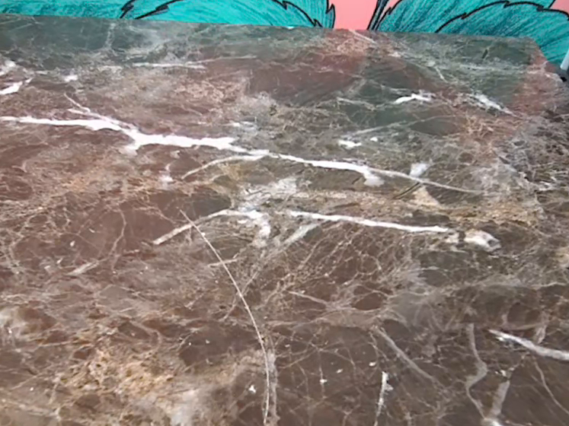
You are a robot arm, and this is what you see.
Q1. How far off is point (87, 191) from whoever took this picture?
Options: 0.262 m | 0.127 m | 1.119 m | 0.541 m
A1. 0.262 m

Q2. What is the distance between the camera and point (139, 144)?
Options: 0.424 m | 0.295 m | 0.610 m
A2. 0.295 m

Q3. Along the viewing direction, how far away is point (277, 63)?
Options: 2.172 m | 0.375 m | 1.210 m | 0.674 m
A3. 0.375 m

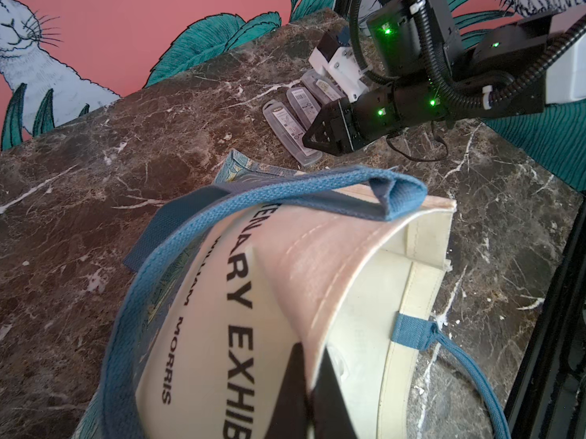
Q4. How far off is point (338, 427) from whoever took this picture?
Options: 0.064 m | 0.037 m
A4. 0.064 m

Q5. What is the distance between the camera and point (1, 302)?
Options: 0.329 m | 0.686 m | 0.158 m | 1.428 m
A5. 0.329 m

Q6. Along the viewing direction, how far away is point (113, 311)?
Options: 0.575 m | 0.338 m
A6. 0.338 m

